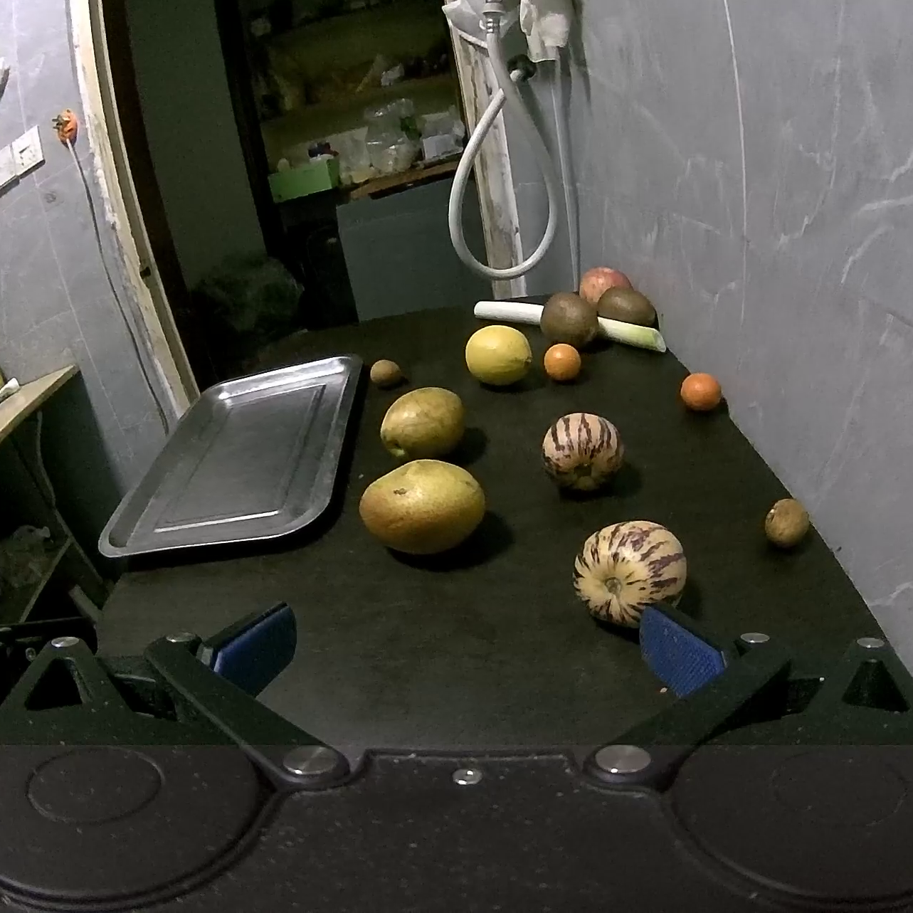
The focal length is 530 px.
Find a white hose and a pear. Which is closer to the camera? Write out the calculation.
White hose: pixel (457, 199), depth ≈ 73.0 cm
Pear: pixel (423, 423), depth ≈ 36.4 cm
Comparison: 36.4 < 73.0
Answer: pear
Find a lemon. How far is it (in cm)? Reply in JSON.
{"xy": [498, 355], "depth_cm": 44.9}
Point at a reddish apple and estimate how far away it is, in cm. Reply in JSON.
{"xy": [605, 282], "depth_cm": 57.2}
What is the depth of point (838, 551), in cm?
25.9
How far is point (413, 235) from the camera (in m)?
1.228
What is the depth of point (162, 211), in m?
0.920
